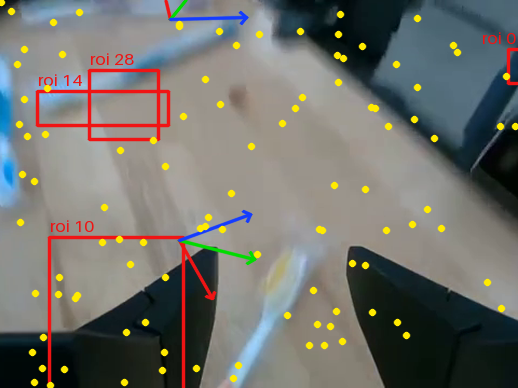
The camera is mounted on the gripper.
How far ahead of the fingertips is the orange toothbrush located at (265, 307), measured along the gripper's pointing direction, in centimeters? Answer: About 4.5 cm.
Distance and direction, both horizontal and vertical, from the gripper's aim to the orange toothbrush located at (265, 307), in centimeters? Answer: 0.2 cm left / 5.3 cm down.
